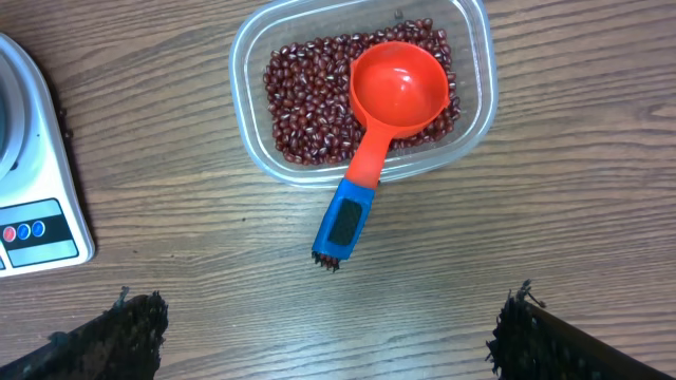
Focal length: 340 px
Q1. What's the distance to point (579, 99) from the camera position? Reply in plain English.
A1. I'd estimate 0.268 m.

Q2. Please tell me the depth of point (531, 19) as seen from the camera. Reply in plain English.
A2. Looks like 0.265 m.

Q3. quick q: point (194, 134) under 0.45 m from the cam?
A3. yes

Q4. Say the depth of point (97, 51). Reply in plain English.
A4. Its depth is about 0.296 m.

